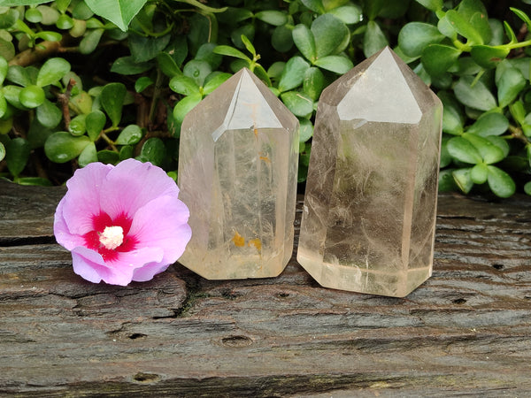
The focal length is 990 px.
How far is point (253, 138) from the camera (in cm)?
48.9
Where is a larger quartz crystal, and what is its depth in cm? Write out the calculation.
Location: (373, 180)
Edge pixels: (361, 292), (386, 48)
Size in the image = sqrt((386 - 361)^2 + (292 - 48)^2) = 245 px
True size: about 12.3 cm
Distance = focal length * true size / size in the image = 990 * 12.3 / 245 = 49.7 cm
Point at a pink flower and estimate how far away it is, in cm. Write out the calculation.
Location: (121, 221)
Edge pixels: (54, 221), (188, 226)
Size in the image = sqrt((188 - 54)^2 + (226 - 221)^2) = 134 px
True size: about 6.8 cm
Distance = focal length * true size / size in the image = 990 * 6.8 / 134 = 50.2 cm
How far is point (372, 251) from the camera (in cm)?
49.9
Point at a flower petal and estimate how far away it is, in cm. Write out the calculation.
Location: (134, 187)
Edge pixels: (101, 198), (169, 177)
Size in the image = sqrt((169 - 101)^2 + (198 - 177)^2) = 71 px
True size: about 3.6 cm
Distance = focal length * true size / size in the image = 990 * 3.6 / 71 = 50.2 cm
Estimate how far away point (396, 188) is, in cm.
49.0
